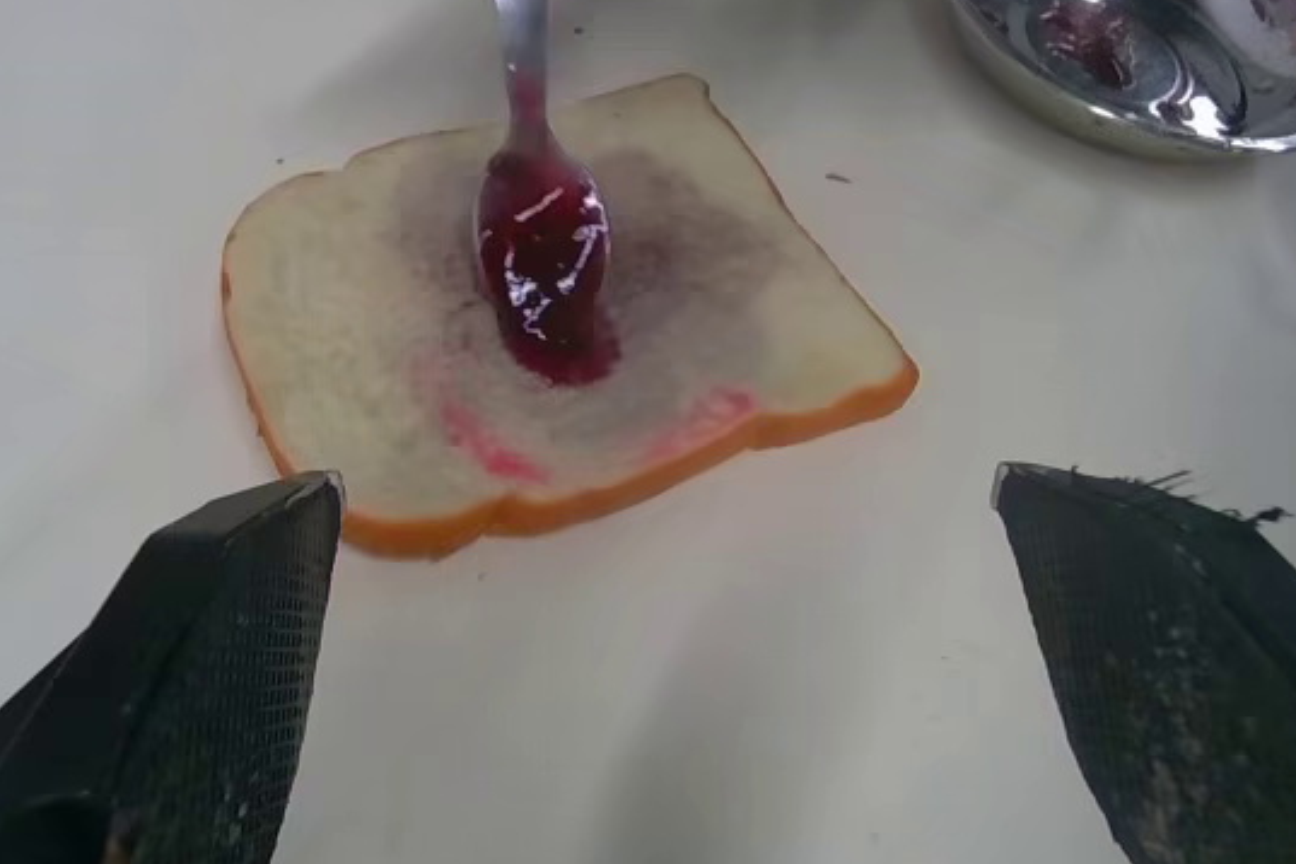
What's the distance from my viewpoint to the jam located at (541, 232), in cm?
19.1 cm
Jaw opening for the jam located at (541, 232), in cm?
2.6 cm
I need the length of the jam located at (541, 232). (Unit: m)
0.046 m
